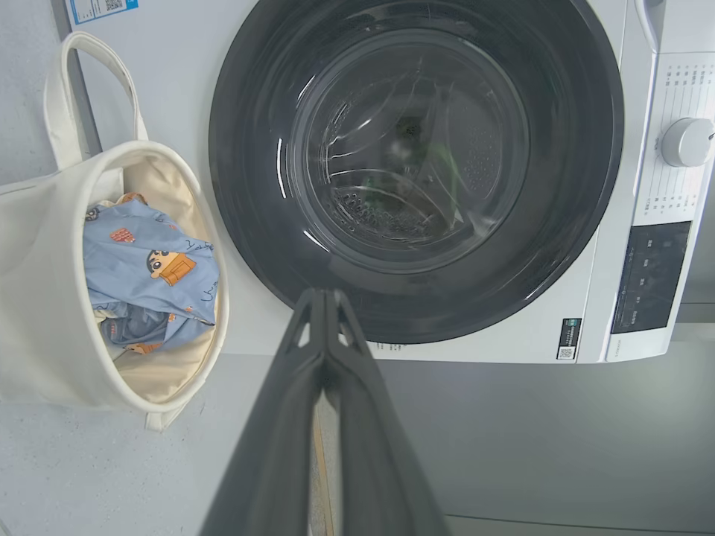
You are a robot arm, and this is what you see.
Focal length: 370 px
Q1. the clothes at (150,275) or pixel (330,45) nearer to camera
A1. The clothes at (150,275).

Q2. Along the viewing direction, how far away is pixel (86,359)?
A2. 31.6 cm.

Q3. how much further is the door at (560,223) than the basket at (7,298) from the cam
A3. 12.6 cm.

Q4. What's the depth of pixel (500,303) in this frame?
A4. 48.2 cm.

Q5. Is pixel (661,212) in excess of 70 cm from the lens?
A5. No.

